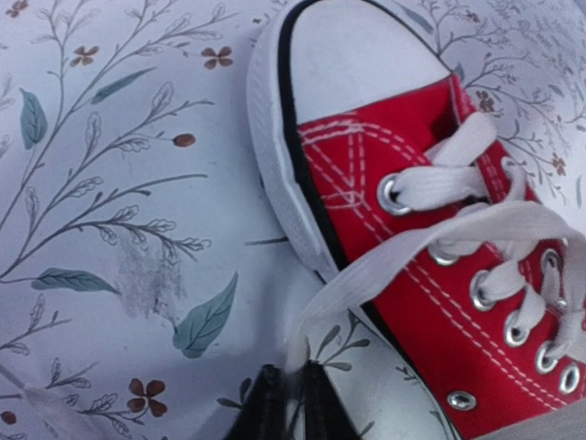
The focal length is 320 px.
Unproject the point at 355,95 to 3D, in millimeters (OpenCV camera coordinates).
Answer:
(16, -32, 76)

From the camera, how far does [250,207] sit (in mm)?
109

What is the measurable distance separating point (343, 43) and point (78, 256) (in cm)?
10.8

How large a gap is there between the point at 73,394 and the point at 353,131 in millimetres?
121

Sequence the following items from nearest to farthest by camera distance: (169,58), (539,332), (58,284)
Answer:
(539,332) → (58,284) → (169,58)

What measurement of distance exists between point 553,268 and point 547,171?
4.80 inches

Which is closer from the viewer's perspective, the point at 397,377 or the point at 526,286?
the point at 526,286

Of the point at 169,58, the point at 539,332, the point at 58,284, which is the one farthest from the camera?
the point at 169,58

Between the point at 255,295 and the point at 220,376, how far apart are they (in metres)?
0.030

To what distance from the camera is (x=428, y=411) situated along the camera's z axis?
0.104 metres

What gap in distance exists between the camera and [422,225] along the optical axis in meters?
0.070

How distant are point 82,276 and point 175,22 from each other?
0.379 ft

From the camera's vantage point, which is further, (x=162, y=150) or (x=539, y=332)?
(x=162, y=150)

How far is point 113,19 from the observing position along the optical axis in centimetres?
11.5

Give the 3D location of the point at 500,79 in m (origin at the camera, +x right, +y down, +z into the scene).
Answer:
(0.135, -0.090, 0.163)

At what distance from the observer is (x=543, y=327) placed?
0.208ft

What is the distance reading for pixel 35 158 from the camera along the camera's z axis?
0.094 metres

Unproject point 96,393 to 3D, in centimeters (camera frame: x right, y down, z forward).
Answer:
(-6.6, 5.9, 8.2)

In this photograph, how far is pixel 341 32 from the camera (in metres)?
0.080

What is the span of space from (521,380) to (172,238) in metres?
0.112

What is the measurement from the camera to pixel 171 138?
10.8cm

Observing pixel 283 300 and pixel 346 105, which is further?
pixel 283 300

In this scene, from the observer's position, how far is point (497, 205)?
0.062 metres
